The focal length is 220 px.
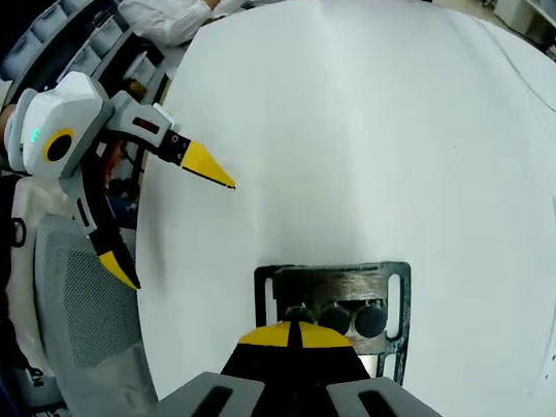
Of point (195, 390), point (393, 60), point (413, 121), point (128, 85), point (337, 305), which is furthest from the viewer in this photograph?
point (128, 85)

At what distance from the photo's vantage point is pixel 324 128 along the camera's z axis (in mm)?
210

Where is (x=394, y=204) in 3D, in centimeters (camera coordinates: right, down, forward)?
(10.3, -0.4, 17.6)

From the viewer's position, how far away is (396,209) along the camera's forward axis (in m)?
0.174

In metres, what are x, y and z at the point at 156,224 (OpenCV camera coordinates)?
(-0.154, 0.019, 0.246)

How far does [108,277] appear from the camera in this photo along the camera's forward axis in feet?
0.771

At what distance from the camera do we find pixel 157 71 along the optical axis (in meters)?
1.401

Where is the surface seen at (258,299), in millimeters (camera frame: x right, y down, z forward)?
(-19, 83, 187)

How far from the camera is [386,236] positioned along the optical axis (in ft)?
0.564

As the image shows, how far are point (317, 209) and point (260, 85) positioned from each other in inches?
6.97

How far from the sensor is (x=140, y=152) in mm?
1244

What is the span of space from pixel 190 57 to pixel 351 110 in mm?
330

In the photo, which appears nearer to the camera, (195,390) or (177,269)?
(195,390)

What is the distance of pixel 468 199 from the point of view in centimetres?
15.4

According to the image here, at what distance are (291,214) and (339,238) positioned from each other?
4.9cm

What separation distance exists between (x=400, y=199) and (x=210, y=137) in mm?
219

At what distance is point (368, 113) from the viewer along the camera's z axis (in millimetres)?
201

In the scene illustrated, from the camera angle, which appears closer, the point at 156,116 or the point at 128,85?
the point at 156,116

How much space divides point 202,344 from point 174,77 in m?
0.416

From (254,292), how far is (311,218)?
3.43 inches

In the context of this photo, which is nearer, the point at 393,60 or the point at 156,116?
the point at 156,116

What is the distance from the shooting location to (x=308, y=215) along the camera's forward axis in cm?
19.5

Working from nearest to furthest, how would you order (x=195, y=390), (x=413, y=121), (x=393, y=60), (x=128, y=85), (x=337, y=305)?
(x=195, y=390)
(x=337, y=305)
(x=413, y=121)
(x=393, y=60)
(x=128, y=85)
